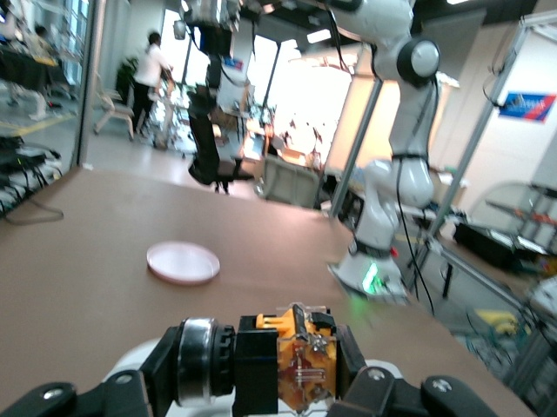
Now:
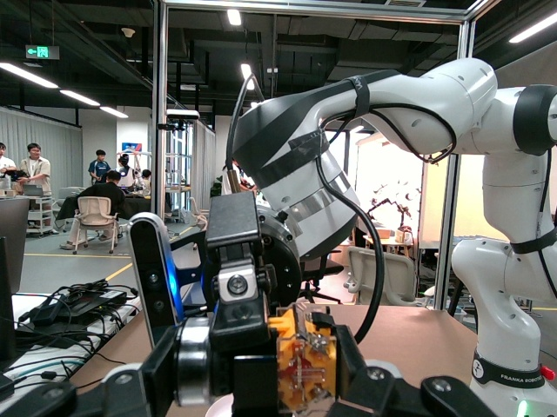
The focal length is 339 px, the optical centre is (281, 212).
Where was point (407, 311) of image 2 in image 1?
[307, 213]
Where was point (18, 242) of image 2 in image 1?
out of view
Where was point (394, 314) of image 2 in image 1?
[296, 213]
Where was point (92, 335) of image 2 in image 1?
[16, 185]
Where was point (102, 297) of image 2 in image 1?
[19, 153]
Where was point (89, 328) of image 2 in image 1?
[11, 178]
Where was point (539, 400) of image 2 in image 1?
[383, 267]
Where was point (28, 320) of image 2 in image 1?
out of view
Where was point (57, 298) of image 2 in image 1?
out of view
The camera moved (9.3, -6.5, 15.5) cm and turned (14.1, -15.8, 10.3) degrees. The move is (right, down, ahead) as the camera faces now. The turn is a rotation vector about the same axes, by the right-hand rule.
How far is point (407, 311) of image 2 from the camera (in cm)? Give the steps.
In image 1: (307, 213)
Lens distortion: small
Corrected for the turn = (307, 213) rotated by (-14.1, 15.8, -10.3) degrees = (416, 287)
Disparity in y = 287 - 311 = -24 px
Pixels from centre = 287 - 212 = 75 px
Depth = (focal length * move down - pixels from centre * move ahead) / disparity = (339 * (-6.5) - 75 * 15.5) / (-24) = (-2203.5 - 1162.5) / (-24) = -3366 / (-24) = 140.2 cm
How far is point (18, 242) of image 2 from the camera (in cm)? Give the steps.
In image 1: out of view, so can't triangulate
Depth: about 105.4 cm
